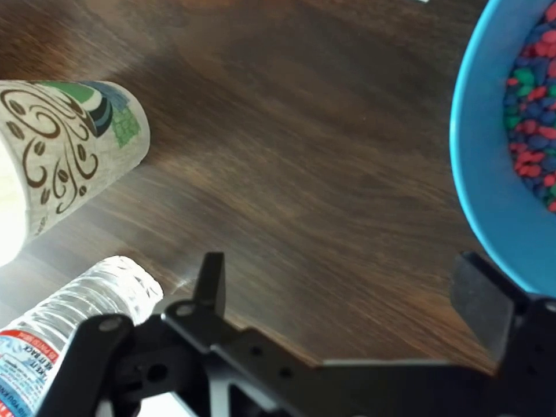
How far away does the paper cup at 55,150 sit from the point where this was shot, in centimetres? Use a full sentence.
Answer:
The paper cup at 55,150 appears at a camera distance of 18.5cm.
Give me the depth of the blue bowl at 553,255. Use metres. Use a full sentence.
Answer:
The blue bowl at 553,255 sits 0.197m from the camera.
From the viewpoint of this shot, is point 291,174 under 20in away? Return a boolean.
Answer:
True
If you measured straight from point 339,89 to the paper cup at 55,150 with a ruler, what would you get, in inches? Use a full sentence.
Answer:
The estimated distance from the paper cup at 55,150 to point 339,89 is 5.6in.
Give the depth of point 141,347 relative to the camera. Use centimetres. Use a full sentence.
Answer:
Looking through the camera, point 141,347 is about 10.8cm away.
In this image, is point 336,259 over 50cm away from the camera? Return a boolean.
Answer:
False
